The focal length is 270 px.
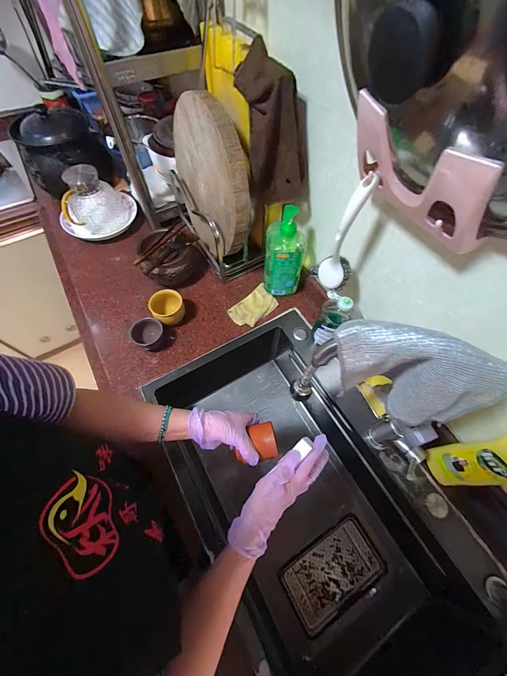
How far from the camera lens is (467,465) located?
0.467 m

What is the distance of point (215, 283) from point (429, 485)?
2.271 feet

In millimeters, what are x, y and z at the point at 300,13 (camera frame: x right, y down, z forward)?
(75, -517, 421)

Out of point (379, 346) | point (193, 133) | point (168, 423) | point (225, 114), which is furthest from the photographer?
point (193, 133)

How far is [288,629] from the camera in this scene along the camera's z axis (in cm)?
59.9

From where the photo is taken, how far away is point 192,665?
29.6 centimetres

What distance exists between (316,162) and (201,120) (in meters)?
0.243

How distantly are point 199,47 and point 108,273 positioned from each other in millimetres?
570

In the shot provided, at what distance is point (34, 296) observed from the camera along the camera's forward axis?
1.241m

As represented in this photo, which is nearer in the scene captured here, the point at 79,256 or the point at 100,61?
the point at 100,61

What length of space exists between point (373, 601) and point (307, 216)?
2.920 ft

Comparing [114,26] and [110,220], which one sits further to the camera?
[110,220]

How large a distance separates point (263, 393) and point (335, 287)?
42.5cm

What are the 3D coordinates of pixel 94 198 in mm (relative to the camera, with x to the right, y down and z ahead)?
(-465, -410, 789)

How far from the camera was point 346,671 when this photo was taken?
551 mm

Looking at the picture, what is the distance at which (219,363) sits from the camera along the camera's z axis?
0.703 metres

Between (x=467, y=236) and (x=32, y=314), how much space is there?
1596 millimetres

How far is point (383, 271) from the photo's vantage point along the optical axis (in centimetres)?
51.3

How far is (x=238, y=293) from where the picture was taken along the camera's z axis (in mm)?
767

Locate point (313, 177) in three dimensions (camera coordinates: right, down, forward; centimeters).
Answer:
(12.1, -32.2, 53.6)

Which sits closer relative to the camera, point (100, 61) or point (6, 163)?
point (100, 61)

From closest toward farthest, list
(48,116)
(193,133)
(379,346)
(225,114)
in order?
(379,346), (225,114), (193,133), (48,116)

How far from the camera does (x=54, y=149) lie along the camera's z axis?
784mm
